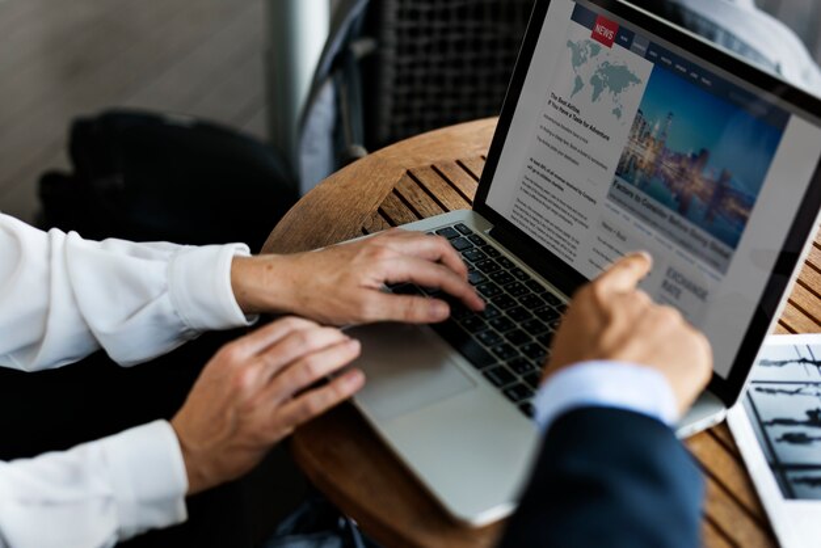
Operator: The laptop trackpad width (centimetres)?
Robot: Approximately 9.3 centimetres
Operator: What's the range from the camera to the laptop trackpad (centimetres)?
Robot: Approximately 110.6 centimetres
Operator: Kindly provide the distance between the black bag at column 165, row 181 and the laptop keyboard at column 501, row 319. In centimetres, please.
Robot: Approximately 81.2 centimetres
